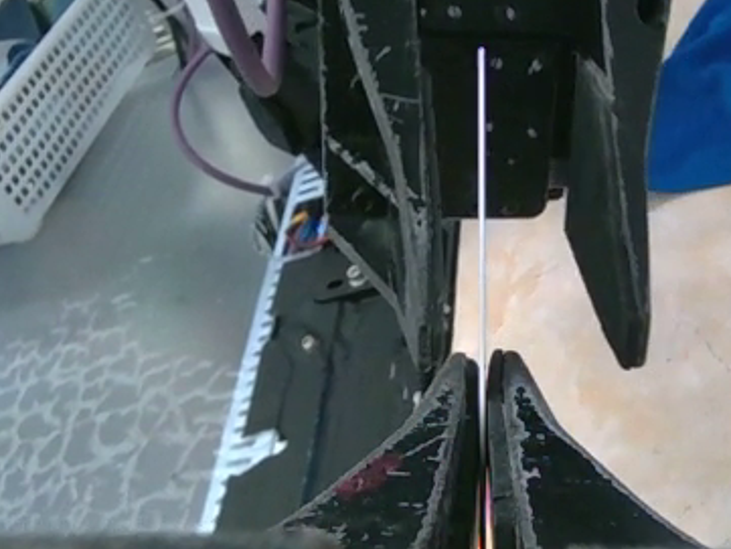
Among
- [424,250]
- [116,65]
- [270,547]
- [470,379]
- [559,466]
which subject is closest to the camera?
[270,547]

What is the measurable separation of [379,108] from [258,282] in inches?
16.73

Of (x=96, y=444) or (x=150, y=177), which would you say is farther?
(x=150, y=177)

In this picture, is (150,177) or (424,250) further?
(150,177)

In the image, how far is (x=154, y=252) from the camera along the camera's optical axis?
0.696 metres

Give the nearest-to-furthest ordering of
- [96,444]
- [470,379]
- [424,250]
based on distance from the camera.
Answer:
[470,379] → [424,250] → [96,444]

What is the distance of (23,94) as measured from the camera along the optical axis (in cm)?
78.3

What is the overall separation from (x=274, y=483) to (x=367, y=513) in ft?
1.356

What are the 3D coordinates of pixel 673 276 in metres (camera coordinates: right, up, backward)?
(0.157, -0.001, -0.429)

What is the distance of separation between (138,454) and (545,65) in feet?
1.364

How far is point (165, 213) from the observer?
72.6cm

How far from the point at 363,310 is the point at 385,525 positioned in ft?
1.486

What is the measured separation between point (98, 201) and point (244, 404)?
1.103ft

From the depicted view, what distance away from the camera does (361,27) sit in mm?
189

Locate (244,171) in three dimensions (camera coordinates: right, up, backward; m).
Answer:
(-0.091, 0.081, -0.703)

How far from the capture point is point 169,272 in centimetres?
66.9

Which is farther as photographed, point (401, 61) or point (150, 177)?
point (150, 177)

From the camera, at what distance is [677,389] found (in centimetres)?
39.0

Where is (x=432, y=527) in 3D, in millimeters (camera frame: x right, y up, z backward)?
(6, -22, -78)

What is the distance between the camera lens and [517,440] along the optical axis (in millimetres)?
102

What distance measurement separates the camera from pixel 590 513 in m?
0.080

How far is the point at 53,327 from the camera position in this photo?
0.703 m

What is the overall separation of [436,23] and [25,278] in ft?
2.088
